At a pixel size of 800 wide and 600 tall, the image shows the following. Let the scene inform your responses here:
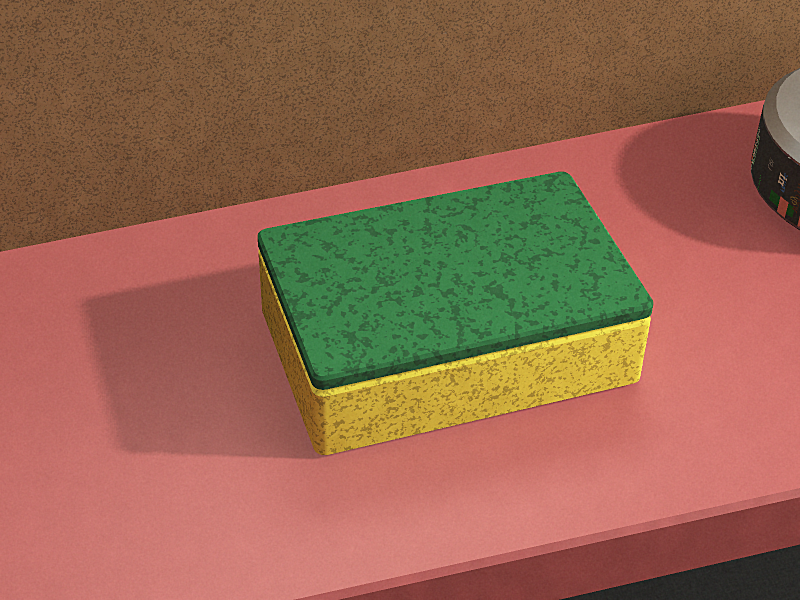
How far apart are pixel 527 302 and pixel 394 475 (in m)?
0.07

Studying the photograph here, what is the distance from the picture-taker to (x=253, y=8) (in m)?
0.51

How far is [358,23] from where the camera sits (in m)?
0.53

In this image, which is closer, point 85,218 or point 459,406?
point 459,406

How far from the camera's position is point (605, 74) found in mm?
583

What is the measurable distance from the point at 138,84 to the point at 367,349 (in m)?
0.13

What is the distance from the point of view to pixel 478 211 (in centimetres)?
50.6

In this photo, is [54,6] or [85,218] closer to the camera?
[54,6]

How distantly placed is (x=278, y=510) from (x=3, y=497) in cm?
8.5

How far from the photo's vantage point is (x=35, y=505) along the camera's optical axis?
18.00 inches

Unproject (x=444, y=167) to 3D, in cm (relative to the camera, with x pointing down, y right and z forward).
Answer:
(-5.2, 1.8, 58.4)

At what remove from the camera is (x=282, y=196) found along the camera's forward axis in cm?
56.9

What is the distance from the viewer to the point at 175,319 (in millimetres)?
518

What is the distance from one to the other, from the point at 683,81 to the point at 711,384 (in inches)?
6.03

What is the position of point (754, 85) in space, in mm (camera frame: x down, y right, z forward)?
(-89, 146, 613)

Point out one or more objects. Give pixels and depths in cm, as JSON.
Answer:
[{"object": "sponge", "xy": [449, 310], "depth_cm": 47.0}]

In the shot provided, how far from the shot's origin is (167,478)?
0.47 metres

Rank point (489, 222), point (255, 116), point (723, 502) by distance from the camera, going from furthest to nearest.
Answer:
point (255, 116), point (489, 222), point (723, 502)
